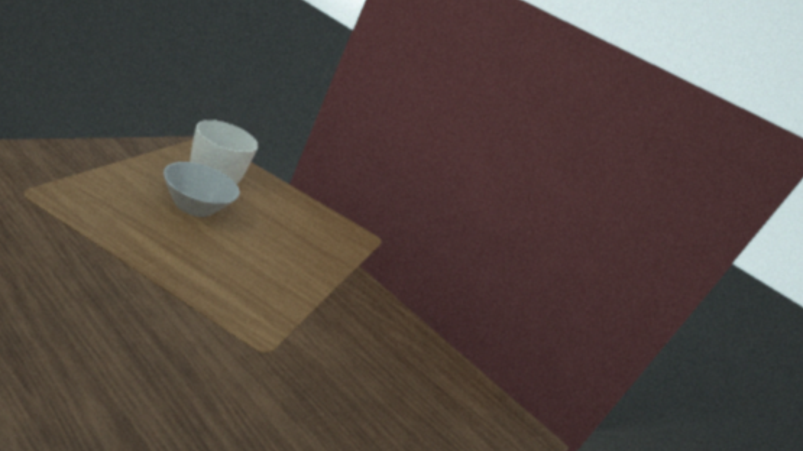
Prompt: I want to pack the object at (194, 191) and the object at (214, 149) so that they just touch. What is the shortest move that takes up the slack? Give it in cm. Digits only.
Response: 3

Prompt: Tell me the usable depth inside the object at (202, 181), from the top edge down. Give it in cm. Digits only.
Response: 4

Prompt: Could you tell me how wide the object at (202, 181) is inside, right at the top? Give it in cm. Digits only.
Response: 12

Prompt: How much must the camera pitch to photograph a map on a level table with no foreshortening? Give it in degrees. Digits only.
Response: 66

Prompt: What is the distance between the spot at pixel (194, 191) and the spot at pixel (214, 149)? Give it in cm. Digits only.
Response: 8

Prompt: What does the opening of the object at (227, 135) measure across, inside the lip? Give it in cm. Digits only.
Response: 11

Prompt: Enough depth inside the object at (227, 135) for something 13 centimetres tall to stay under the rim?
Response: nope

